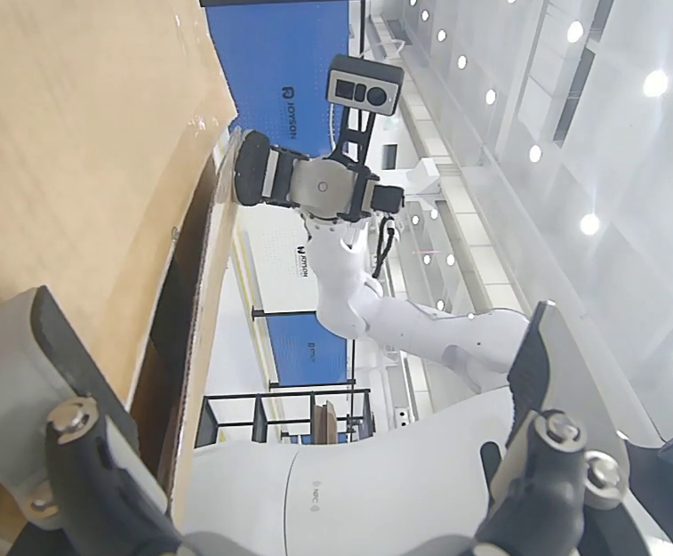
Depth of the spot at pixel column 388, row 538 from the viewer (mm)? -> about 467mm
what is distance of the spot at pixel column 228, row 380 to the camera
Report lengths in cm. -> about 346.1cm
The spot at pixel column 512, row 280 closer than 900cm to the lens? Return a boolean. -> true
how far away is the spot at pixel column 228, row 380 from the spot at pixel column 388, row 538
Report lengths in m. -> about 3.187m
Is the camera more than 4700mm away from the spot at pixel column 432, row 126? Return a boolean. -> true
